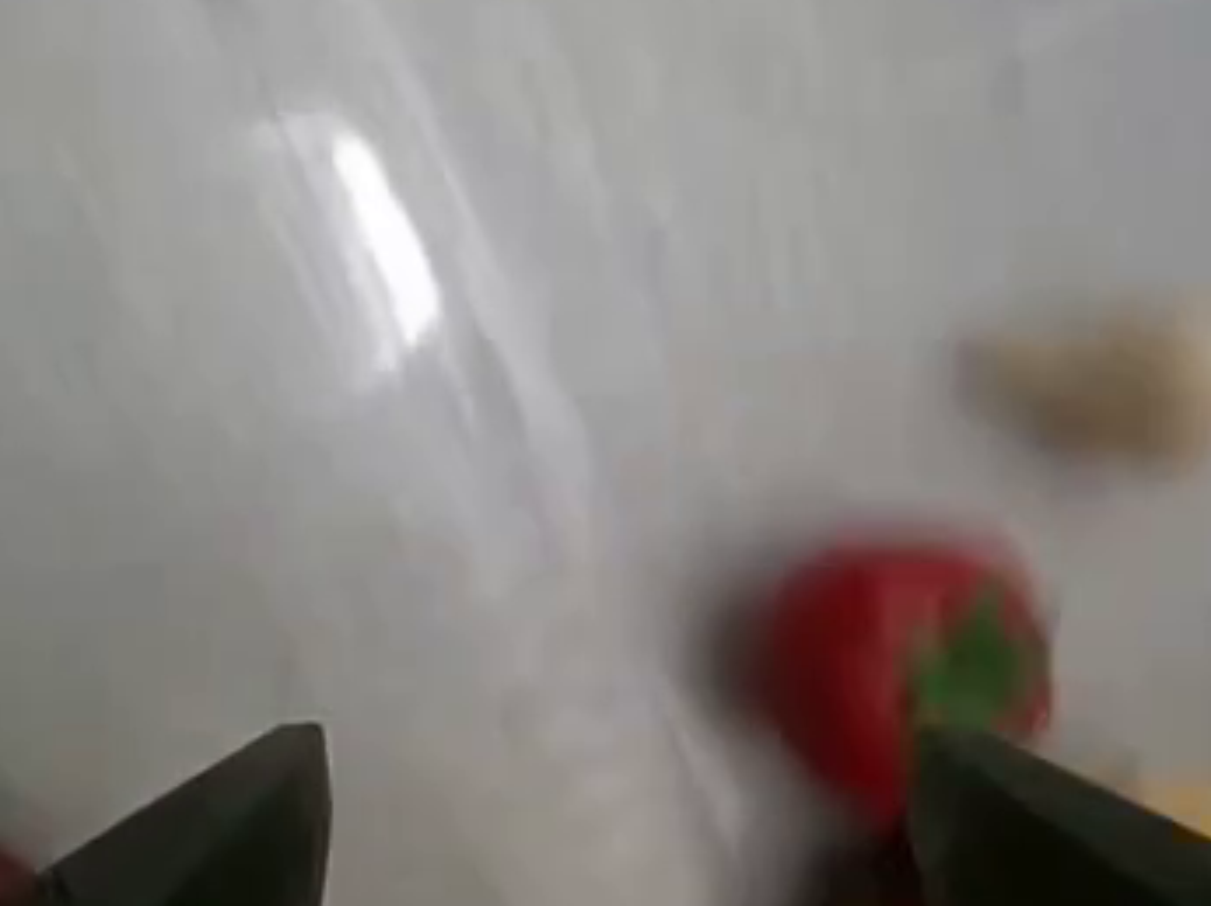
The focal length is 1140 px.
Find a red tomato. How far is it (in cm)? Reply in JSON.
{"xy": [901, 645], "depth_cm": 24.7}
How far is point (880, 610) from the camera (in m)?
0.250
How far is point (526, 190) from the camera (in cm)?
27.2
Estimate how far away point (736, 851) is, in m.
0.301
